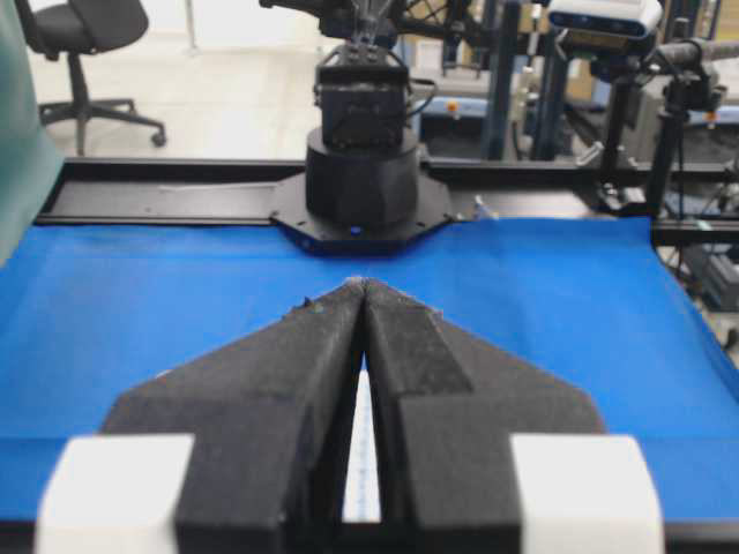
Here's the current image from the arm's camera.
Which would the camera see as farther away: pixel (x=695, y=50) or the office chair located at (x=87, y=46)?
Answer: office chair located at (x=87, y=46)
Is pixel (x=574, y=353) more remote from the camera than pixel (x=177, y=39)? Write 1 for yes and 0 for no.
Answer: 0
Q: distance between the office chair located at (x=87, y=46) and pixel (x=284, y=207) (meters)? Number only.
Answer: 2.313
What's the camera depth reading for pixel (x=229, y=99) (meters)? Number only.
Answer: 3.806
Find the distance between pixel (x=543, y=260) and pixel (x=177, y=39). Measure in meters. Number only.
Answer: 4.285
